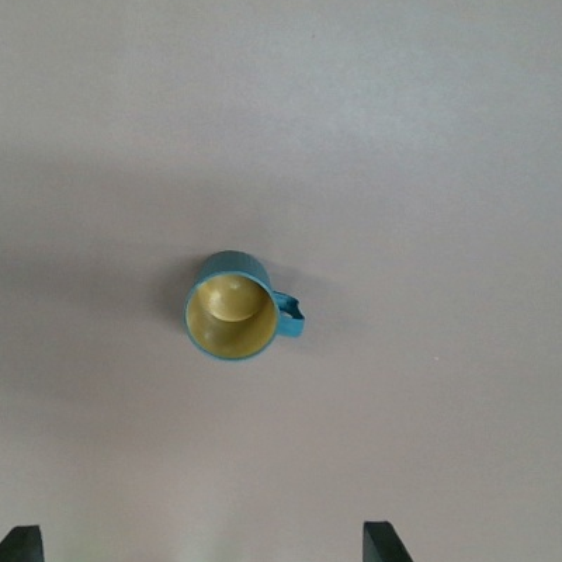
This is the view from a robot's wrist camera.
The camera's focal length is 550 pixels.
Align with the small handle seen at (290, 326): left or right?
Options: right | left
right
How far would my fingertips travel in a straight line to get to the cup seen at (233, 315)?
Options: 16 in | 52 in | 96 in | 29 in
16 in
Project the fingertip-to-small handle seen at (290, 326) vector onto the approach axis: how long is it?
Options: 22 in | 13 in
13 in
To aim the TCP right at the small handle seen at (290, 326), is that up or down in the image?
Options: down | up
up
